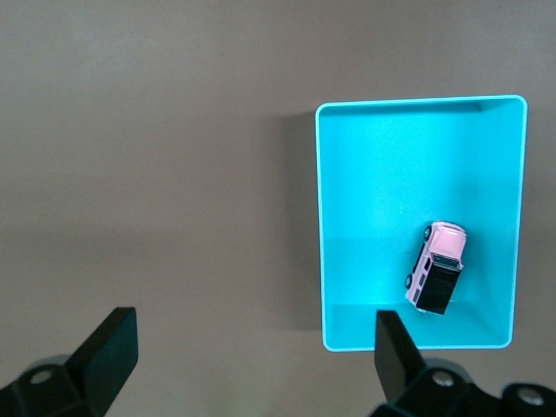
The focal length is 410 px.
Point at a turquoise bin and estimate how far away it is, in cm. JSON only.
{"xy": [404, 164], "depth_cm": 57.3}
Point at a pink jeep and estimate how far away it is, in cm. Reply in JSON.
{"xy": [430, 284], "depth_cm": 55.0}
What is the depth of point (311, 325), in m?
0.630
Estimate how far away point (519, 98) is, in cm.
45.5
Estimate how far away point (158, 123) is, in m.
0.578
